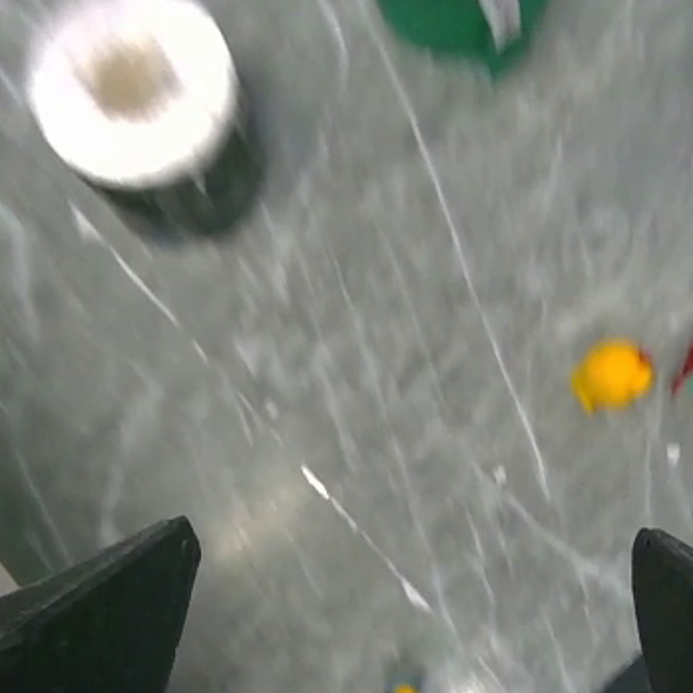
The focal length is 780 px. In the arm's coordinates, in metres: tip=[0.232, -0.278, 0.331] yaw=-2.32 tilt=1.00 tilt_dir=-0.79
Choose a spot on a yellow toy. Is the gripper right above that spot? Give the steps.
Yellow toy: pixel (614, 373)
Spot straight below the gripper: (401, 540)
Error right in the image ~ 0.114 m
Error up in the image ~ 0.091 m
Image right, in the arm's axes = (cos(yaw), sin(yaw)) = (cos(-2.32), sin(-2.32)) = (-0.681, -0.732)
Image up, in the arm's axes = (-sin(yaw), cos(yaw)) = (0.732, -0.681)
Move = error right * image right + error up * image up = 0.114 * (-0.681, -0.732) + 0.091 * (0.732, -0.681) = (-0.011, -0.145) m
Target = tip + move = (0.232, -0.278) + (-0.011, -0.145) = (0.221, -0.423) m
Length of the move = sqrt((-0.011)**2 + (-0.145)**2) = 0.145 m
Lined up (within 0.02 m)? 0.145 >= 0.02, so no
